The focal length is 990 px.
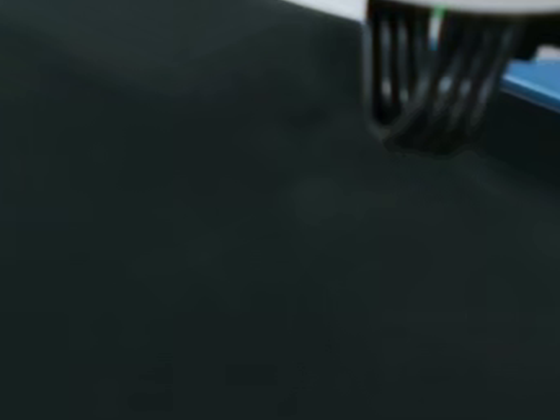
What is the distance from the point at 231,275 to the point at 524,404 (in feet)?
0.372

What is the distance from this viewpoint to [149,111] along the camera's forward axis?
0.414 metres

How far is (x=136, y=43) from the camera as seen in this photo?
43.4cm

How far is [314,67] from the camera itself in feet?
1.354

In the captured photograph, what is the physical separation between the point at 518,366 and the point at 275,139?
13.0 centimetres

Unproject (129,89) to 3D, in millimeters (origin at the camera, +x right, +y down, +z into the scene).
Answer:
(-64, -51, 422)

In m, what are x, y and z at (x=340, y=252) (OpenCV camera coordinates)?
(0.022, 0.016, 0.369)

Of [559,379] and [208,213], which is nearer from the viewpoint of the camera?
[559,379]

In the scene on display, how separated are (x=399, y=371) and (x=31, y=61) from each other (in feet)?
0.704

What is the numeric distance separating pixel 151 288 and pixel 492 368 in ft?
0.415

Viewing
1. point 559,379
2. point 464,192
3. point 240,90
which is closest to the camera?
point 559,379

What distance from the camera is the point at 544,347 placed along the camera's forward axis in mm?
340

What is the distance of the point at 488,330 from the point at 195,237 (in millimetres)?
115

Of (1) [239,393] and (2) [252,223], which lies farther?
(2) [252,223]

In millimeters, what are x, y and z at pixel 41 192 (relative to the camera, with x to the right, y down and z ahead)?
(-96, -7, 401)

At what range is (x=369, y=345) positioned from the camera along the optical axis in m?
0.349

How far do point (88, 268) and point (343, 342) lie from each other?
102 mm

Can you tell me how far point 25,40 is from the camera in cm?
44.4

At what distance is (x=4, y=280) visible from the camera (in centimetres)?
38.4

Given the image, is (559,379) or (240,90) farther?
(240,90)

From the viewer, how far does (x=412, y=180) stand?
0.379 m

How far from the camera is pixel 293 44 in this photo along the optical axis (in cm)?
42.1

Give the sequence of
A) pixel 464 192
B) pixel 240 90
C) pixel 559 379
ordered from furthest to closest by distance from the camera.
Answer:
pixel 240 90
pixel 464 192
pixel 559 379
